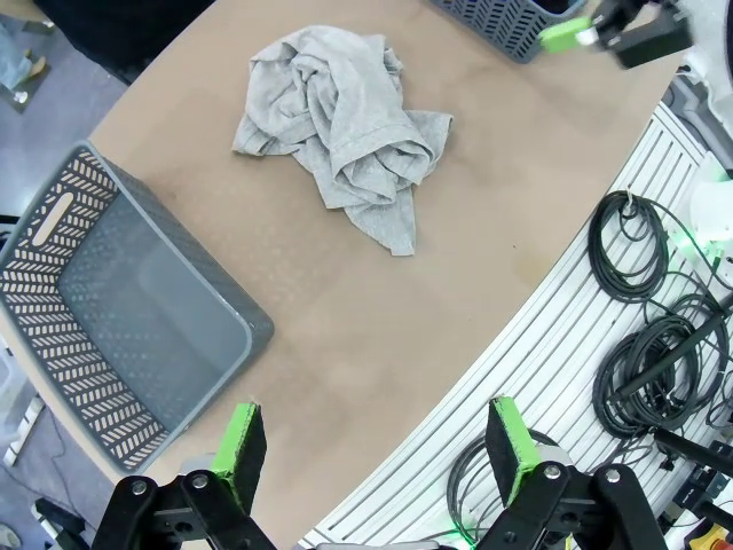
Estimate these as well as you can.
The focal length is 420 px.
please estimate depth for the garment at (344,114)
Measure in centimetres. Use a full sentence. In this image, the depth of the garment at (344,114) is roughly 39.7 centimeters.
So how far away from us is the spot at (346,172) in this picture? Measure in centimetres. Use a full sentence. The distance between the lens and the spot at (346,172) is 41.7 centimeters.
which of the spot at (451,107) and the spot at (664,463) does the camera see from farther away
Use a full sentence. Seen from the camera, of the spot at (451,107) and the spot at (664,463) the further one is the spot at (664,463).
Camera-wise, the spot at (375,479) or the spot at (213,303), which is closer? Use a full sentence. In this photo, of the spot at (375,479) and the spot at (213,303), the one closer to the camera is the spot at (213,303).
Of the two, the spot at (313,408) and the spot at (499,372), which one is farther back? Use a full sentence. In this photo, of the spot at (313,408) and the spot at (499,372), the more distant one is the spot at (499,372).
